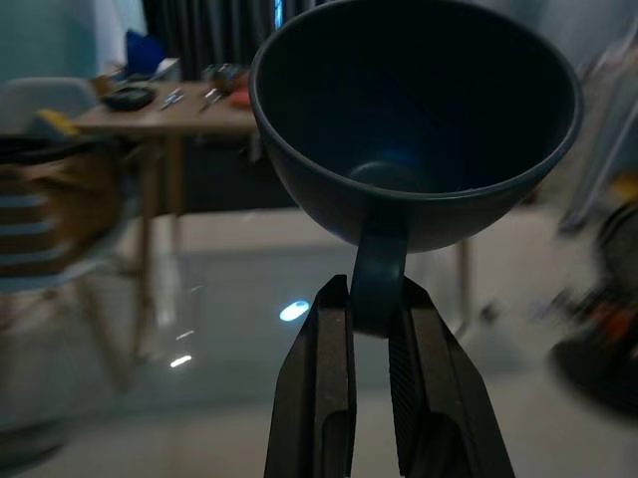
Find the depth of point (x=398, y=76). 14.7cm
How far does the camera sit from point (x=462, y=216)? 8.9cm
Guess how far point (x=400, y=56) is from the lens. 14.1cm
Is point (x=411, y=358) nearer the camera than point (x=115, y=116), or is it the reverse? Point (x=411, y=358)
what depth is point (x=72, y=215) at 88.3cm
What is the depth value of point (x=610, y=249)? 101.0cm
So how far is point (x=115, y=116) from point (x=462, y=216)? 102.1cm
